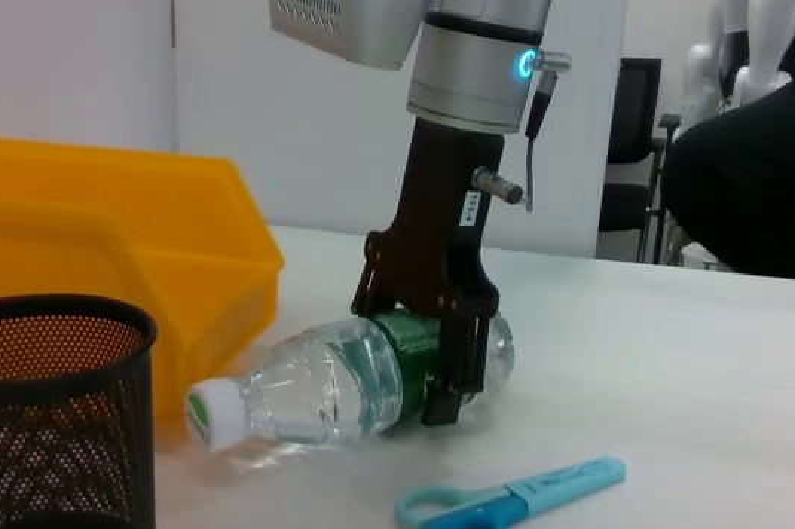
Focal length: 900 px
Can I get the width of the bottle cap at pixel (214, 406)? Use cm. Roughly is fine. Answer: 3
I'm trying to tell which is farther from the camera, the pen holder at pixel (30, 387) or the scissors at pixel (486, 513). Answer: scissors
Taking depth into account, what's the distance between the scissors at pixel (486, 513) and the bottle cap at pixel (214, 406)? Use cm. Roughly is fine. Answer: 13
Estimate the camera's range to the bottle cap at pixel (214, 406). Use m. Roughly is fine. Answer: 0.41
